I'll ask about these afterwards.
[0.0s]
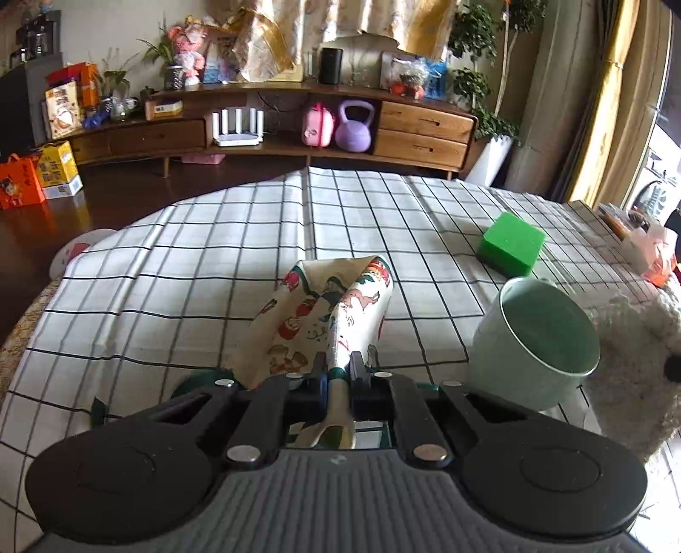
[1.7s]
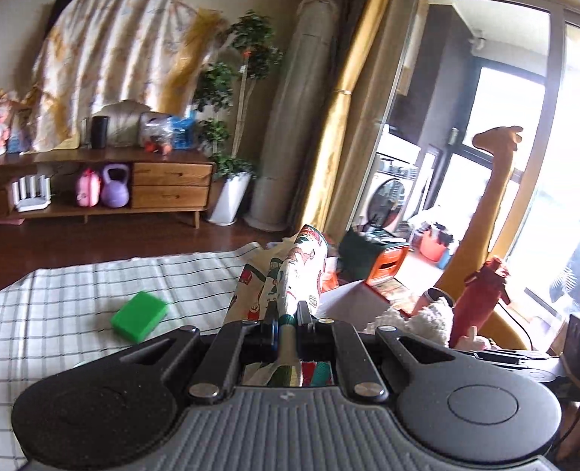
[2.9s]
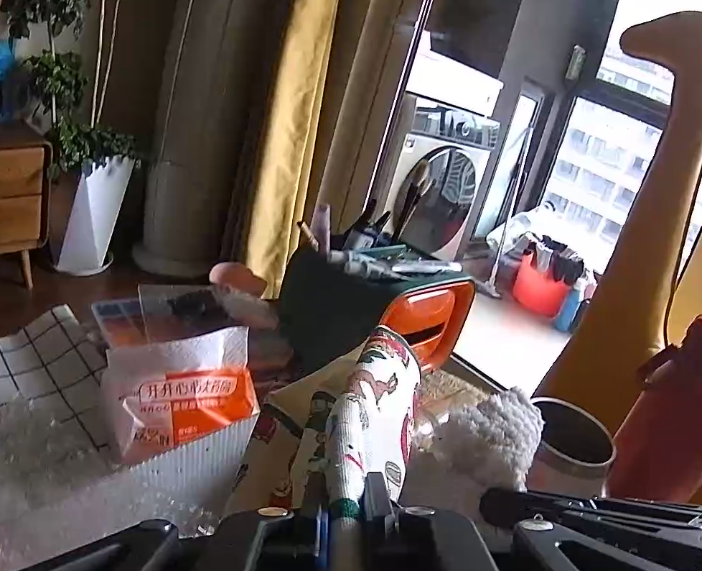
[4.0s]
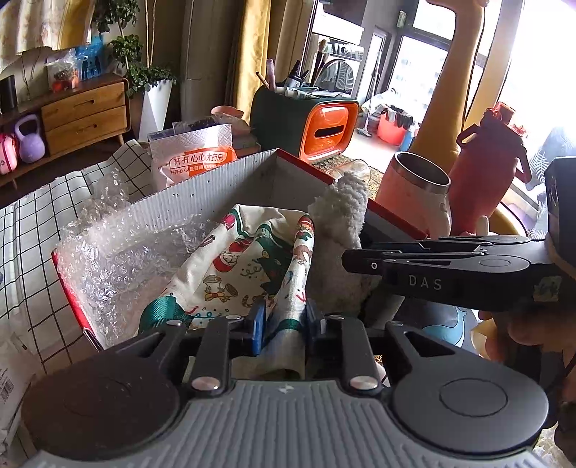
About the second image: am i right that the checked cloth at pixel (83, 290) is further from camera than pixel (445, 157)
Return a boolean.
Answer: false
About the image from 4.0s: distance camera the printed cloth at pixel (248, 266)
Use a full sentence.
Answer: The printed cloth at pixel (248, 266) lies at roughly 20.7cm from the camera.
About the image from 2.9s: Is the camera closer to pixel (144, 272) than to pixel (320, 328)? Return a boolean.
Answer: false
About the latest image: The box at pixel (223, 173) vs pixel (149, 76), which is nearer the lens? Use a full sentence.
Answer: Looking at the box at pixel (223, 173) and pixel (149, 76), the camera sits closer to the box at pixel (223, 173).
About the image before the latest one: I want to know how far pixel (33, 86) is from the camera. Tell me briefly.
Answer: The camera sees pixel (33, 86) at a depth of 131.7cm.
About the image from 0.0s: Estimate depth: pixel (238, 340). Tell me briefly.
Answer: From the lens, pixel (238, 340) is about 21.7cm away.
